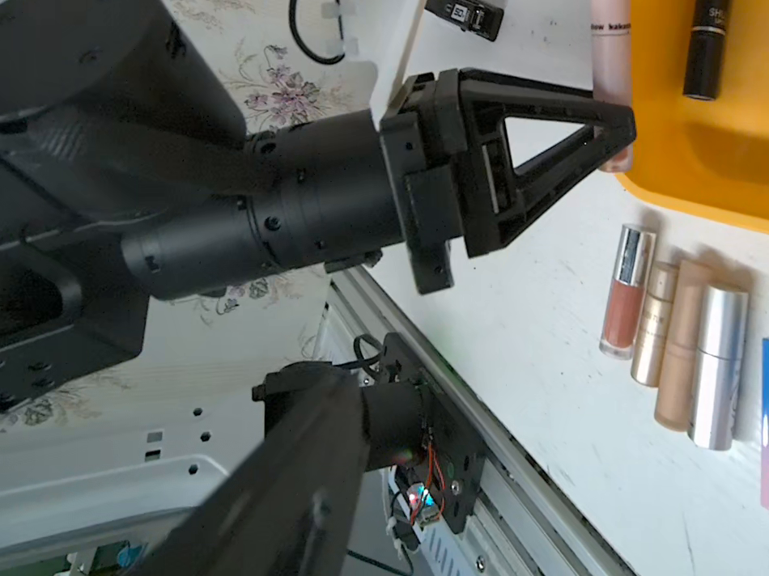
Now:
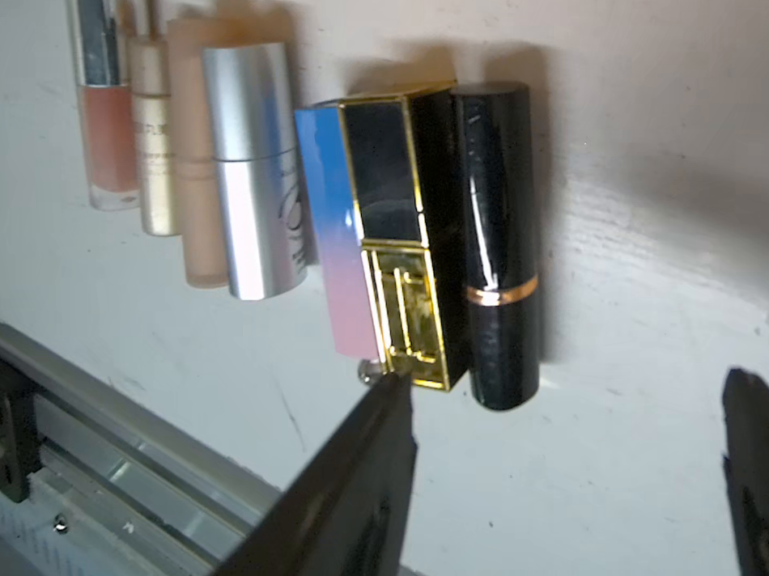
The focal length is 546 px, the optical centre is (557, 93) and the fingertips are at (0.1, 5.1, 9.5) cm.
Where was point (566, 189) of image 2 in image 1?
out of view
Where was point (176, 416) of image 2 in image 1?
[590, 513]
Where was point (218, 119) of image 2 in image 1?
[705, 327]
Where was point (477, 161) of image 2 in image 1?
out of view
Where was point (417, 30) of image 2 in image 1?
out of view
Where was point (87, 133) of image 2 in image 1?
[609, 306]
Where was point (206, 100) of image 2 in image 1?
[698, 313]
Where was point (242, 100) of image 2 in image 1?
[725, 322]
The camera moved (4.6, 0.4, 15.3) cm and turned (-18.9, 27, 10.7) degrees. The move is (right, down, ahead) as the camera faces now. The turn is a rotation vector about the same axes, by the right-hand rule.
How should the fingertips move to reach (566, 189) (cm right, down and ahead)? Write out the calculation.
In image 1: out of view, so can't triangulate
Estimated depth ≈ 14.5 cm
Right of the camera ≈ 0.2 cm
Down from the camera ≈ 2.4 cm
From the fingertips = (right, down, depth) - fingertips = (0.2, 2.4, 14.5) - (0.1, 5.1, 9.5) = (0.1, -2.7, 5.0) cm
Would closing now pinch that exact spot? no
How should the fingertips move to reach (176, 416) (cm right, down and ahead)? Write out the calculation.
In image 1: (590, 513)
Lens distortion: small
With the camera's turn undone = (590, 513) rotated by (18.9, -27, -10.7) degrees = (392, 301)
Disparity in x = 392 - 176 = 216 px
Pixels from centre = 392 - 557 = -165 px
Depth = (focal length × move right - pixels from centre × move ahead) / disparity = (546 × 4.6 - (-165) × 15.3) / 216 = (2511.6 - (-2524.5)) / 216 = 5036.1 / 216 = 23.3 cm
Right of the camera ≈ -16.4 cm
Down from the camera ≈ 12.9 cm
From the fingertips = (right, down, depth) - fingertips = (-16.4, 12.9, 23.3) - (0.1, 5.1, 9.5) = (-16.5, 7.8, 13.8) cm
Would closing now pinch that exact spot? no
